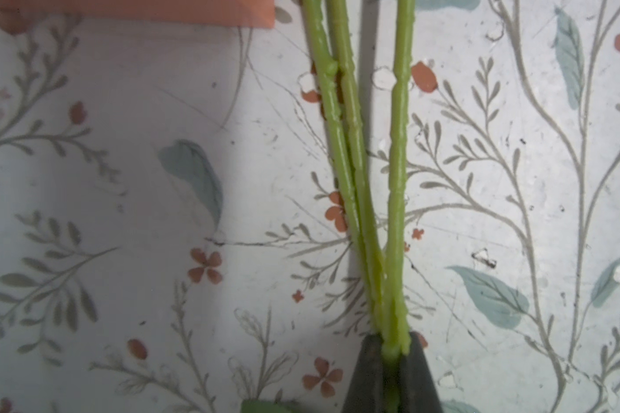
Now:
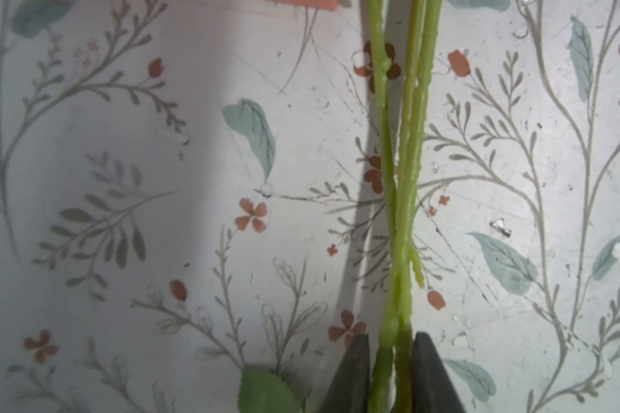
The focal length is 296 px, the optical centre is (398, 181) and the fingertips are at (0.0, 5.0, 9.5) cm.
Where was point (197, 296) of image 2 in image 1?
[158, 354]
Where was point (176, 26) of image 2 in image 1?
[93, 64]
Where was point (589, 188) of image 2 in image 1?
[584, 207]
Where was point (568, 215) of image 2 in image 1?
[561, 240]
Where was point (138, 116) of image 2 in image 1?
[66, 169]
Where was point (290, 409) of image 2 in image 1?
out of view
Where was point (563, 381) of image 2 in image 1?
out of view
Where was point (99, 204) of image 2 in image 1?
[39, 266]
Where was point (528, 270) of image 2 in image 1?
[518, 302]
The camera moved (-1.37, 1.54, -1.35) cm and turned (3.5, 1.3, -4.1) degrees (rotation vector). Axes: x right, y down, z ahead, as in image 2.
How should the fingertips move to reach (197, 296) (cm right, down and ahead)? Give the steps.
Same point in image 1: (158, 354)
Lens distortion: small
Corrected for the turn = (158, 354) rotated by (-3.5, -1.3, 4.1) degrees = (124, 364)
Disparity in x = 124 − 197 = -73 px
Pixels from centre = 124 − 398 = -274 px
Depth = (focal length × move right − pixels from centre × move ahead) / disparity = (296 × (-1.37) − (-274) × (-1.35)) / (-73) = (-405.52 − 369.9) / (-73) = -775.42 / (-73) = 10.6 cm
Right of the camera ≈ -7.2 cm
Down from the camera ≈ 3.9 cm
Offset = (right, down, depth) − fingertips = (-7.2, 3.9, 10.6) − (0.0, 5.0, 9.5) = (-7.2, -1.1, 1.1) cm
Would closing now pinch that exact spot? no
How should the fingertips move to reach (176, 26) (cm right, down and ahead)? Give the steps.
Same point in image 1: (93, 64)
Lens distortion: small
Corrected for the turn = (93, 64) rotated by (-3.5, -1.3, 4.1) degrees = (95, 60)
Disparity in x = 95 − 176 = -81 px
Pixels from centre = 95 − 398 = -303 px
Depth = (focal length × move right − pixels from centre × move ahead) / disparity = (296 × (-1.37) − (-303) × (-1.35)) / (-81) = (-405.52 − 409.05) / (-81) = -814.57 / (-81) = 10.1 cm
Right of the camera ≈ -7.6 cm
Down from the camera ≈ -5.0 cm
Offset = (right, down, depth) − fingertips = (-7.6, -5.0, 10.1) − (0.0, 5.0, 9.5) = (-7.6, -10.0, 0.6) cm
Would closing now pinch that exact spot? no
